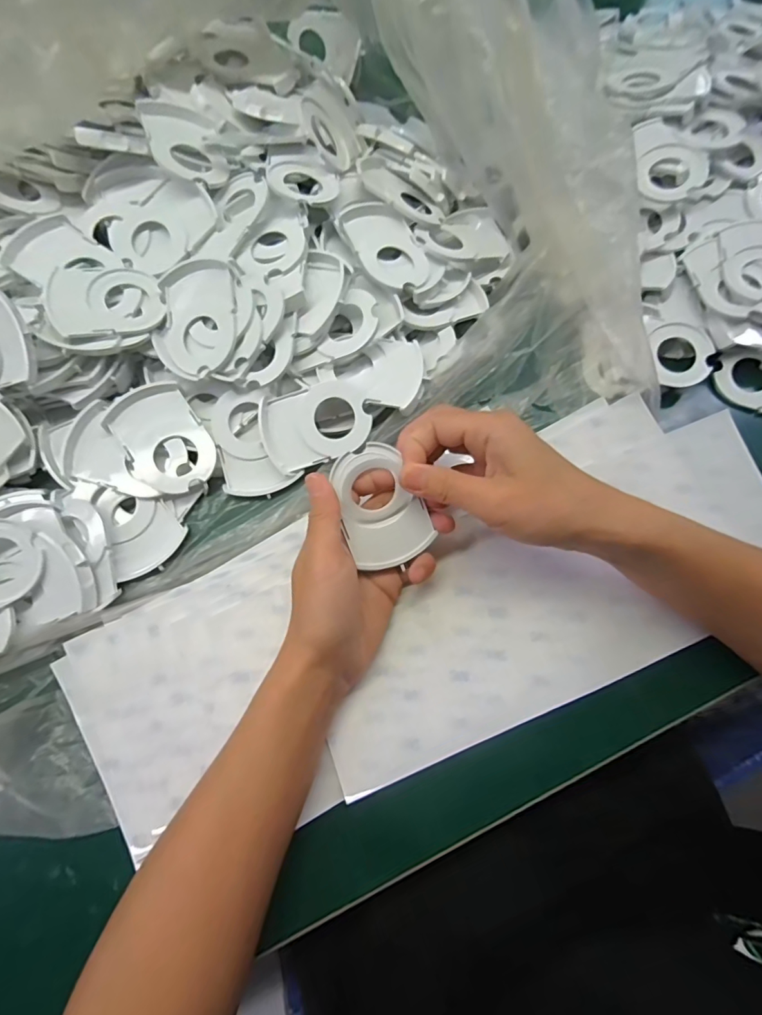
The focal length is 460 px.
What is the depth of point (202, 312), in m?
0.324
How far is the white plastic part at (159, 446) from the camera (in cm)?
32.9
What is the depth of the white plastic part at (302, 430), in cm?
33.1
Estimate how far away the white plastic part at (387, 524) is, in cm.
28.5
